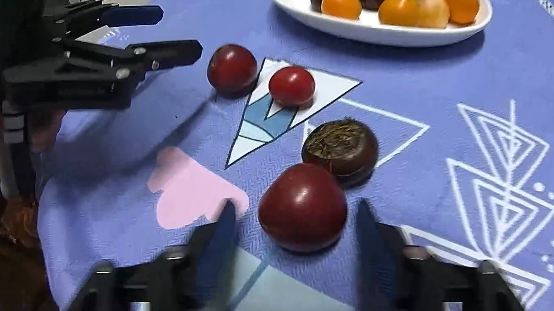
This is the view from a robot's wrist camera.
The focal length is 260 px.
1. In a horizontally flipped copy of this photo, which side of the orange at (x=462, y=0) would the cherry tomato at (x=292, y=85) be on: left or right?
right
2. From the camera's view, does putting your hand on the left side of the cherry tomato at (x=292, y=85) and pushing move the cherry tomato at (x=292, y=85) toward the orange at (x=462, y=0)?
yes
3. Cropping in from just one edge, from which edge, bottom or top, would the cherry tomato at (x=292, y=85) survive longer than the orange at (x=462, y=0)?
top
